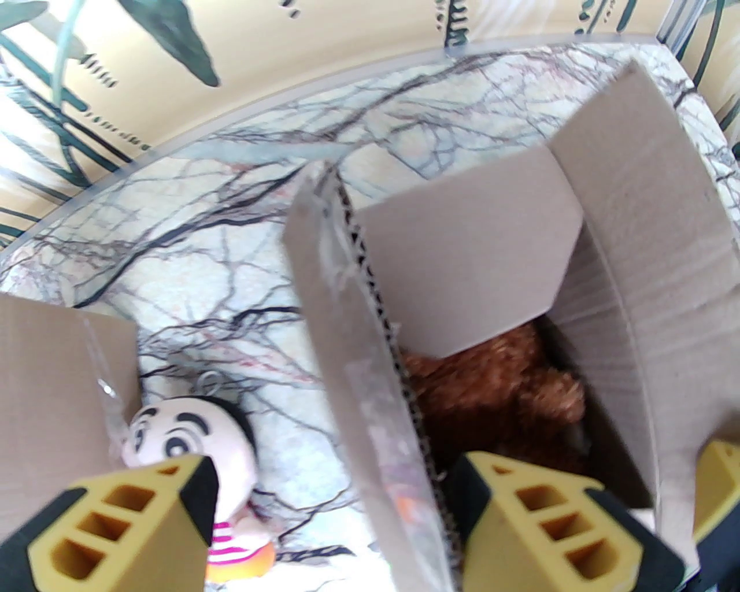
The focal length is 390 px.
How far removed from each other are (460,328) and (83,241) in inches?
17.46

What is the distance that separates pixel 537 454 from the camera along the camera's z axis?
177 mm

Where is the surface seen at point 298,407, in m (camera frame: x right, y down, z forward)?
(-0.032, 0.102, 0.309)

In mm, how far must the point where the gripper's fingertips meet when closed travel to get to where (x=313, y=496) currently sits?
241

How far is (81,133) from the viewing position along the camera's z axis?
0.333 m

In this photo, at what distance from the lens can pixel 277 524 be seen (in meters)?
0.292

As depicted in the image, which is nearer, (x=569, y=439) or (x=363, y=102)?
(x=569, y=439)

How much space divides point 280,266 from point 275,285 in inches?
0.68

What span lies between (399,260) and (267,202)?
236 mm

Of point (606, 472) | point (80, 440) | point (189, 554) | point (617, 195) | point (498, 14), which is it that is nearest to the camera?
point (189, 554)

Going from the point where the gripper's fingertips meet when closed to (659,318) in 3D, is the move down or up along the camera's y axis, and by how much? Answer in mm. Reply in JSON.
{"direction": "up", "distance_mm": 33}

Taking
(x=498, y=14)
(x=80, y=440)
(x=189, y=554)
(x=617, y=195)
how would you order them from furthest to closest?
(x=498, y=14) > (x=80, y=440) > (x=617, y=195) > (x=189, y=554)

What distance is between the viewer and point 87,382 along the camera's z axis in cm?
26.6

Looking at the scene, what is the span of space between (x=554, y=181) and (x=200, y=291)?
305 mm

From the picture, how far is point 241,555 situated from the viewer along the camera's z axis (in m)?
0.232

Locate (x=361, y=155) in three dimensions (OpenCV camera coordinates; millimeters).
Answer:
(23, -118, 341)

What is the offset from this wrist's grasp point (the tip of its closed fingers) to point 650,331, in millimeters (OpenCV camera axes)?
(130, -27, 20)

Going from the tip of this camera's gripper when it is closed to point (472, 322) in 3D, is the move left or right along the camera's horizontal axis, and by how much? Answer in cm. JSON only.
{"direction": "right", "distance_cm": 5.4}

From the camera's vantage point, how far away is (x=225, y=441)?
0.791ft

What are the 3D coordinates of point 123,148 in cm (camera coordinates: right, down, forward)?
(-25.5, -16.2, 38.8)

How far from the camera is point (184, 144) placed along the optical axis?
0.389m

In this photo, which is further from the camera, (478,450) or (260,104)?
(260,104)

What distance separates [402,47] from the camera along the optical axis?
0.360 m

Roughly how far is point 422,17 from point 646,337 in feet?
1.194

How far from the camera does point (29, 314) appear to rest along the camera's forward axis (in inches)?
8.36

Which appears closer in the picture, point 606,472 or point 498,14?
point 606,472

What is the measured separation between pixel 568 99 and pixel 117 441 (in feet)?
1.840
